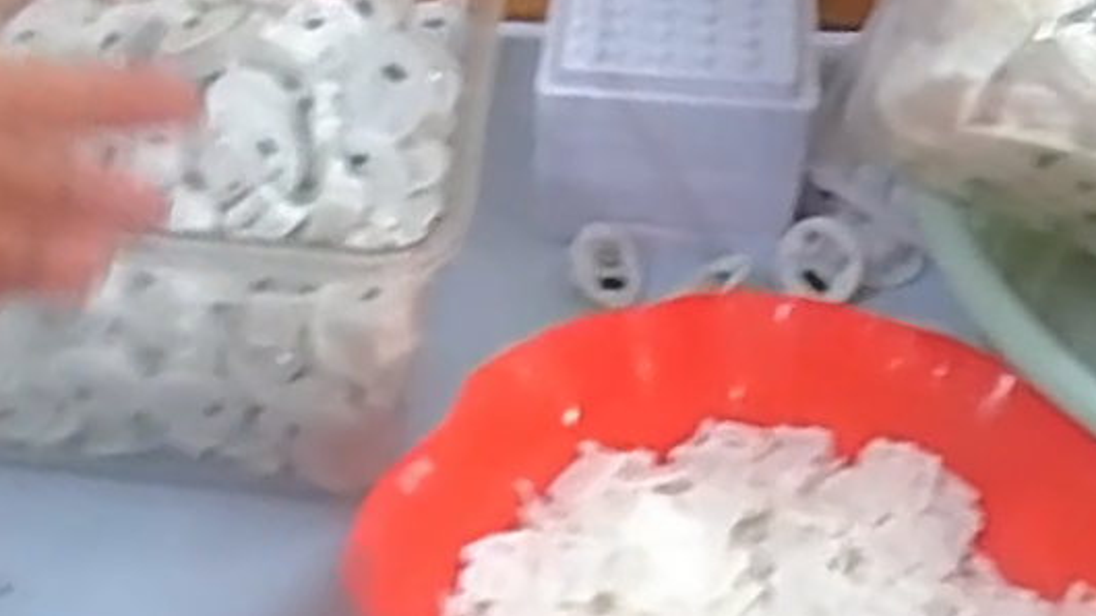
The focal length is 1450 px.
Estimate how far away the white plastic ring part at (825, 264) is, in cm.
54.3
